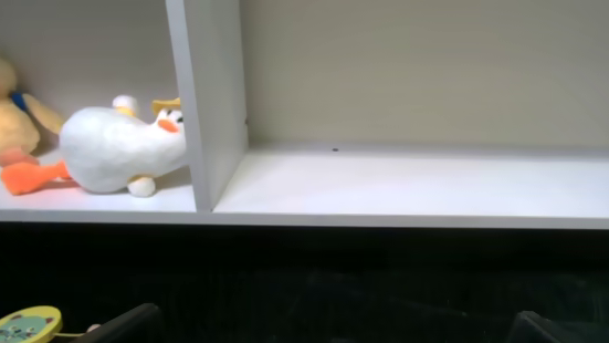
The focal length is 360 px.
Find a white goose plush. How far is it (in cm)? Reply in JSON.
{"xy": [122, 151], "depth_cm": 32.1}
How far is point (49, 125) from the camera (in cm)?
41.9
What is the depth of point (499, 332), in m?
0.322
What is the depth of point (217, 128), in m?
0.329
